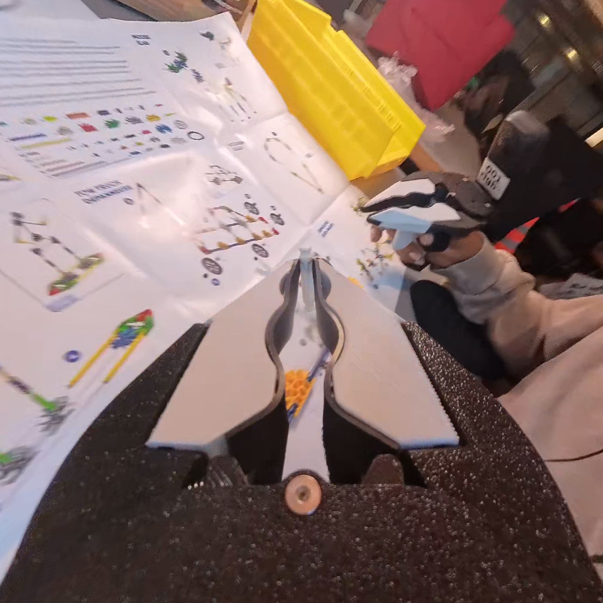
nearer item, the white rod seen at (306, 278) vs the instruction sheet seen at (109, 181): the white rod
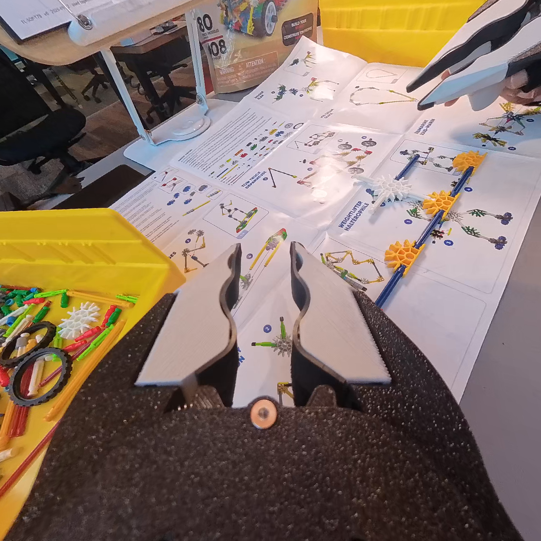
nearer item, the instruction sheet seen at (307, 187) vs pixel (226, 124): the instruction sheet seen at (307, 187)
